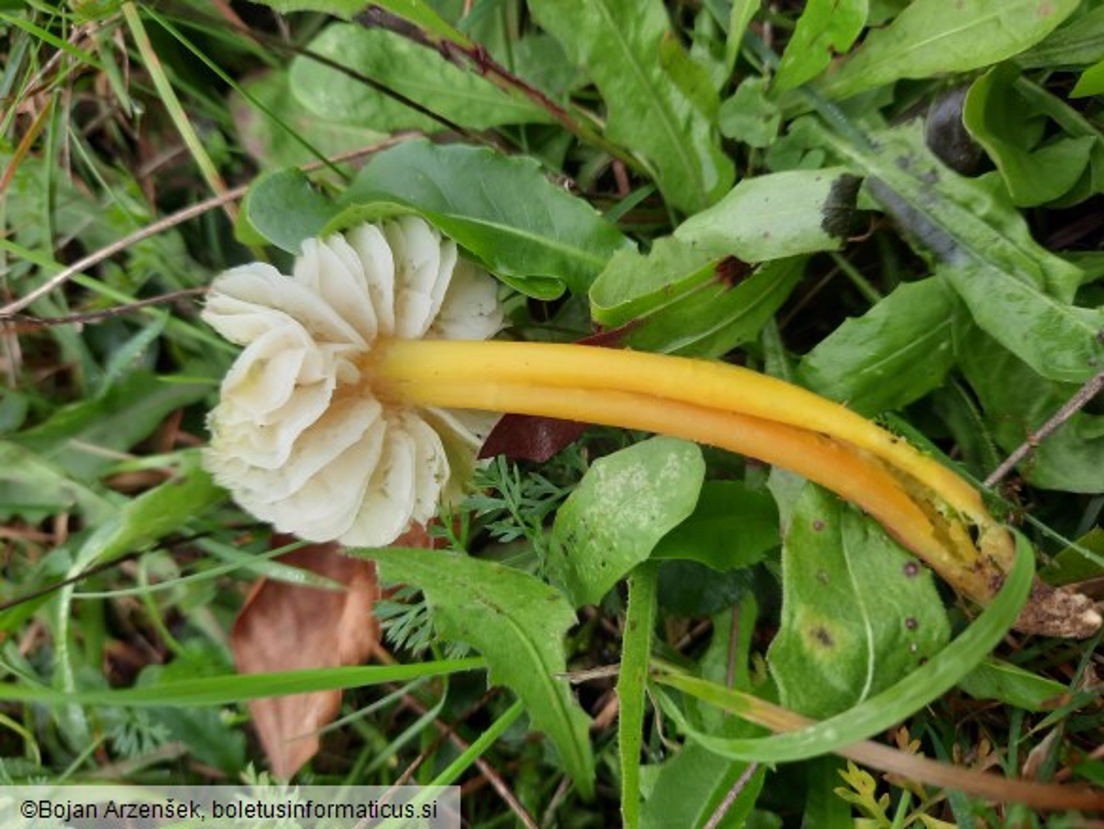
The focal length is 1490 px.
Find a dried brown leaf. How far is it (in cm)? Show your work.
Location: (304, 646)
Edge pixels: (272, 771), (334, 544)
Size in pixels = √((334 - 272)² + (771 - 544)²) = 235 px
True size ≈ 3.0 cm
Distance = focal length × true size / size in pixels = 1490 × 3.0 / 235 = 19.0 cm
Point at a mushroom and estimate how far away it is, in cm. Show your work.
Location: (431, 397)
Edge pixels: (204, 314), (1087, 601)
Size in pixels = √((1087 - 204)² + (601 - 314)²) = 928 px
True size ≈ 10.1 cm
Distance = focal length × true size / size in pixels = 1490 × 10.1 / 928 = 16.2 cm
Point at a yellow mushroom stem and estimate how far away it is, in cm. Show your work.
Location: (727, 425)
Edge pixels: (376, 346), (1089, 607)
Size in pixels = √((1089 - 376)² + (607 - 346)²) = 759 px
True size ≈ 8.2 cm
Distance = focal length × true size / size in pixels = 1490 × 8.2 / 759 = 16.1 cm
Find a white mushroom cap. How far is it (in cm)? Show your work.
Location: (321, 393)
Edge pixels: (302, 537), (389, 223)
Size in pixels = √((389 - 302)² + (537 - 223)²) = 326 px
True size ≈ 3.5 cm
Distance = focal length × true size / size in pixels = 1490 × 3.5 / 326 = 16.0 cm
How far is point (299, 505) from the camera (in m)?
0.161
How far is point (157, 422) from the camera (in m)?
0.197
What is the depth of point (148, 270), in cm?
19.5
